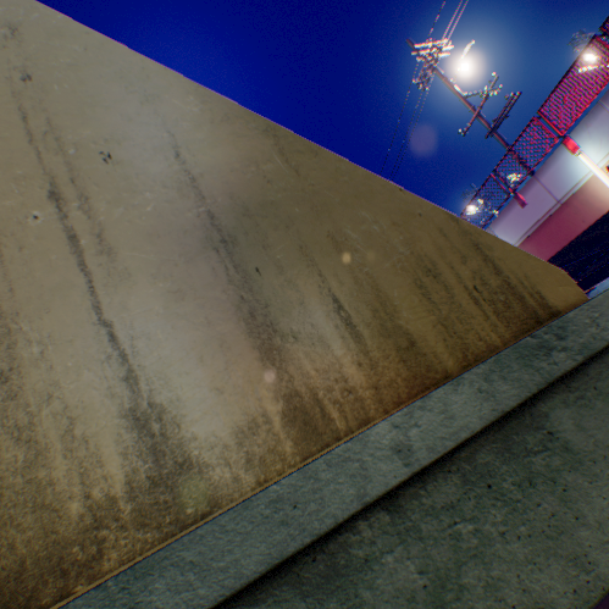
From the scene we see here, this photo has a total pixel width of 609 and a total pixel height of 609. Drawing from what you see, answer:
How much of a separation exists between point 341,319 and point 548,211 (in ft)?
49.1

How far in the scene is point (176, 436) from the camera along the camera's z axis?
125 centimetres

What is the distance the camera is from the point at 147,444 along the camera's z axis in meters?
1.22

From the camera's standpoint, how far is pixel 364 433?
122 cm

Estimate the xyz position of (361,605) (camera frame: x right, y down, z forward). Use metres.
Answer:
(0.16, 0.84, 1.08)

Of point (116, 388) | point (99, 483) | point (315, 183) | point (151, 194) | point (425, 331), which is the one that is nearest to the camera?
point (99, 483)

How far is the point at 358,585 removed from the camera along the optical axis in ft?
3.60

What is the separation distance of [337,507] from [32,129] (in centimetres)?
195

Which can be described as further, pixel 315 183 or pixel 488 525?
pixel 315 183

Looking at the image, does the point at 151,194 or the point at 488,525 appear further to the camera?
the point at 151,194

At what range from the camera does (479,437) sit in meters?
1.35

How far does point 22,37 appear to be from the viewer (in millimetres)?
1996

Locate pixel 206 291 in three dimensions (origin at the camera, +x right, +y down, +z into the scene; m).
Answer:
(-0.37, -0.05, 1.50)

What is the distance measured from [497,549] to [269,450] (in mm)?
772

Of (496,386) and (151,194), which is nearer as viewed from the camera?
(496,386)

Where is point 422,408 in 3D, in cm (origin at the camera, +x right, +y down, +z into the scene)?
(40, 35, 129)

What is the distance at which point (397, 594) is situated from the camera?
1.10 meters

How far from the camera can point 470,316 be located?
162cm

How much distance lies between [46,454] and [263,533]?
686 mm

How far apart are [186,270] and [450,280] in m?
1.11

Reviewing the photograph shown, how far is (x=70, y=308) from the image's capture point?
139 cm

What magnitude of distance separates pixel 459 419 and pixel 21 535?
4.36 ft

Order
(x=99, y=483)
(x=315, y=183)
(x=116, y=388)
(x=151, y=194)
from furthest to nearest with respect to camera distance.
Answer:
(x=315, y=183)
(x=151, y=194)
(x=116, y=388)
(x=99, y=483)
